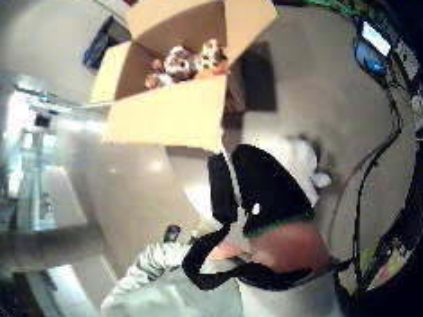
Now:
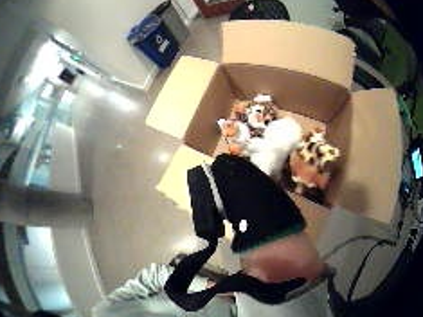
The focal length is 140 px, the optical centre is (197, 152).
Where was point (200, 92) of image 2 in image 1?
[120, 64]
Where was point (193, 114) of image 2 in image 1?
[118, 79]
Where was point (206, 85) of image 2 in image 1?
[123, 58]
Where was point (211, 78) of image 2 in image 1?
[126, 52]
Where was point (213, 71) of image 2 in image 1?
[127, 47]
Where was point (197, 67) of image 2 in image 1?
[117, 50]
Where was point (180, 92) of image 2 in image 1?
[109, 71]
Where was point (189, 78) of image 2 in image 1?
[113, 59]
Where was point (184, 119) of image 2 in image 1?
[113, 85]
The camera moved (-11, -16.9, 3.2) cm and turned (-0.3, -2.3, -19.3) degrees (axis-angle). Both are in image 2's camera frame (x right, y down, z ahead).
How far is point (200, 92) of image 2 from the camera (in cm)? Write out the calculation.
Same point in image 1: (120, 64)
Lens distortion: too large to triangulate
Depth ≈ 27.9 cm
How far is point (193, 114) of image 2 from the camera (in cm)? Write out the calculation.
Same point in image 1: (118, 79)
Lens distortion: too large to triangulate
Depth ≈ 27.6 cm
